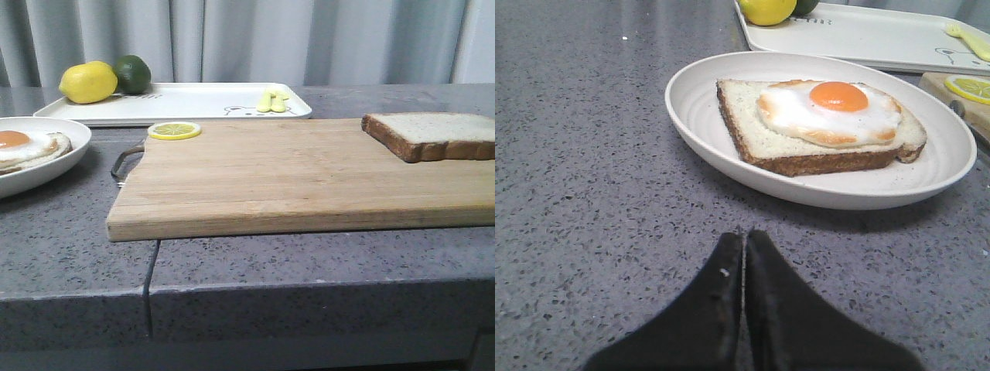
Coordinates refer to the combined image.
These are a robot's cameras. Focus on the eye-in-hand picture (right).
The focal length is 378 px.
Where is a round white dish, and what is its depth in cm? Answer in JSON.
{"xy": [697, 116], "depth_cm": 27.0}
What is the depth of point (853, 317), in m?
0.154
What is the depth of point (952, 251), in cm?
19.2
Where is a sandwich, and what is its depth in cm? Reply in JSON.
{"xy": [819, 125], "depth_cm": 22.8}
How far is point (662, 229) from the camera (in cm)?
18.2
